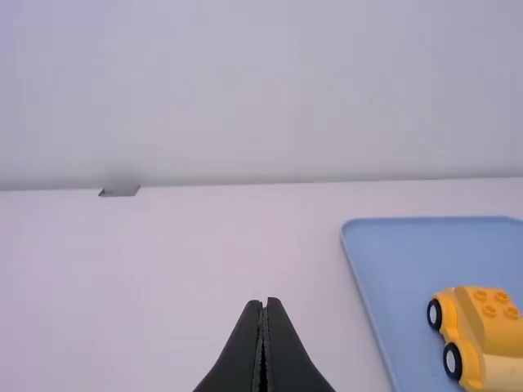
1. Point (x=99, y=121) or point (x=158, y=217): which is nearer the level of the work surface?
point (x=158, y=217)
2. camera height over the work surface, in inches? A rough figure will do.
11 in
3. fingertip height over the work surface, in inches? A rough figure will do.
8 in
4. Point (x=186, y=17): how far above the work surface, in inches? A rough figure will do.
10 in
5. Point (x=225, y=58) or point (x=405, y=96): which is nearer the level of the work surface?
point (x=405, y=96)
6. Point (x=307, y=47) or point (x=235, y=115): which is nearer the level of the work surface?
point (x=235, y=115)
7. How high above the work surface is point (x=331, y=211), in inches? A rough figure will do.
0 in
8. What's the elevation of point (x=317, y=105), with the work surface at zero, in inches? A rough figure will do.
5 in
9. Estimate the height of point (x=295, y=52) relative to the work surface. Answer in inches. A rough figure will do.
8 in
